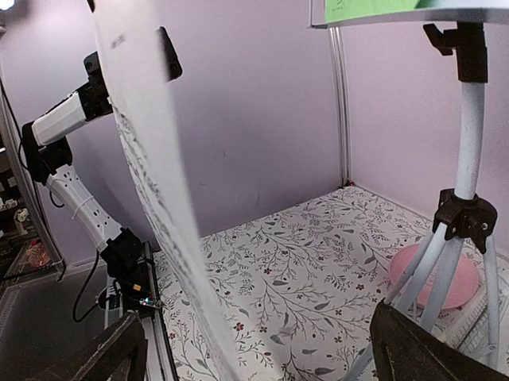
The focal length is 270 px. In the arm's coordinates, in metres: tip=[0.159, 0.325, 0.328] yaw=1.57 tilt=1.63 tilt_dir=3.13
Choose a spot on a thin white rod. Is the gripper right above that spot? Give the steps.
Thin white rod: pixel (472, 101)
Spot straight below the gripper: below the image
Error right in the image ≈ 0.166 m
Error up in the image ≈ 0.089 m
Image right, in the arm's axes = (cos(yaw), sin(yaw)) = (cos(1.57), sin(1.57)) = (0.001, 1.000)
Image up, in the arm's axes = (-sin(yaw), cos(yaw)) = (-1.000, 0.001)
Move = error right * image right + error up * image up = 0.166 * (0.001, 1.000) + 0.089 * (-1.000, 0.001) = (-0.089, 0.166) m
Goal = tip + move = (0.159, 0.325) + (-0.089, 0.166) = (0.070, 0.491) m
Length of the move = sqrt((-0.089)^2 + 0.166^2) = 0.188 m
Lined up (within 0.02 m)? 0.188 >= 0.02, so no
